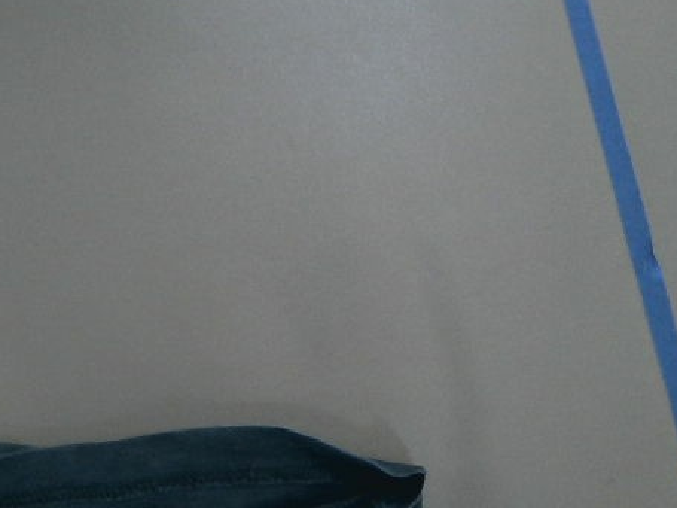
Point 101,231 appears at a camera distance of 27.3 cm.
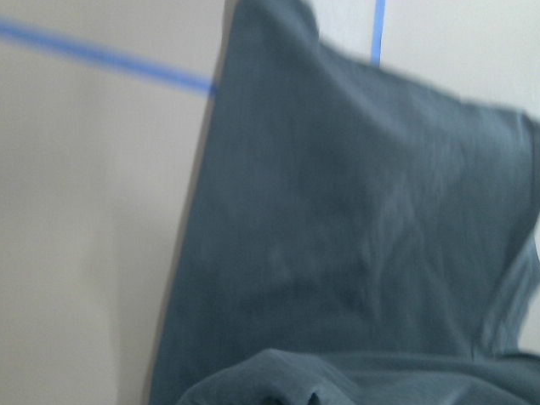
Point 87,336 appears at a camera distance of 26.5 cm.
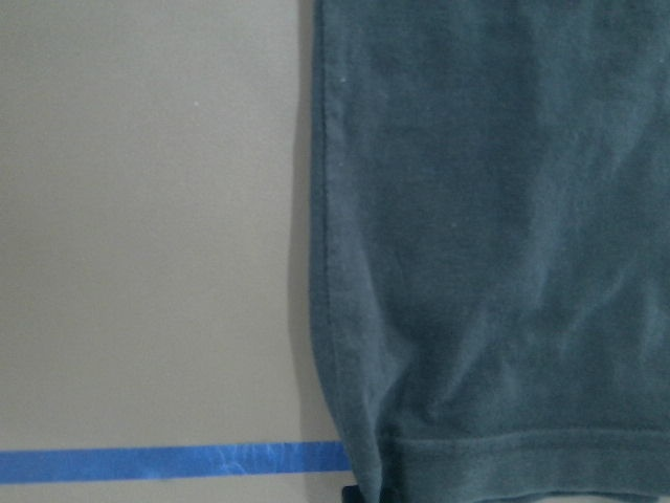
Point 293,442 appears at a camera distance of 15.5 cm.
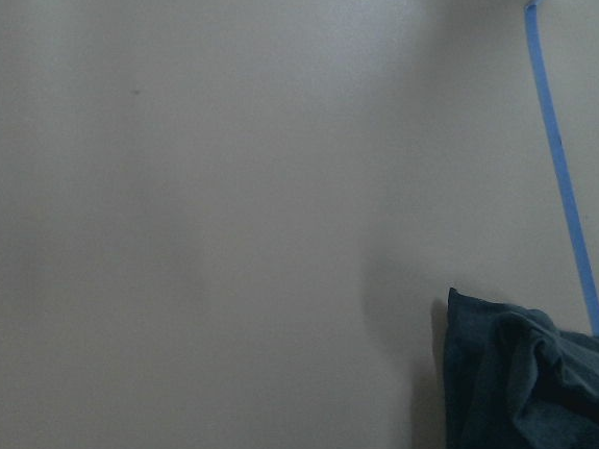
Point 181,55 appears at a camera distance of 30.4 cm.
